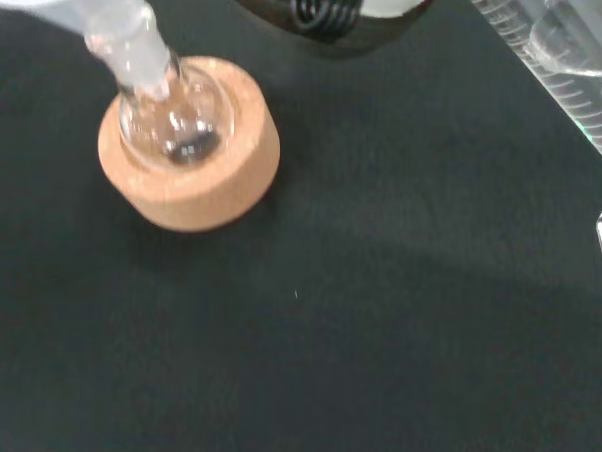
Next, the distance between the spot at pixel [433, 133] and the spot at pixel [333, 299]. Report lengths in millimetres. 92 mm.
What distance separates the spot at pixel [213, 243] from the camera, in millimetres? 279 mm.
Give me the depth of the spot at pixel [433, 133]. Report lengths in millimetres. 282 mm.
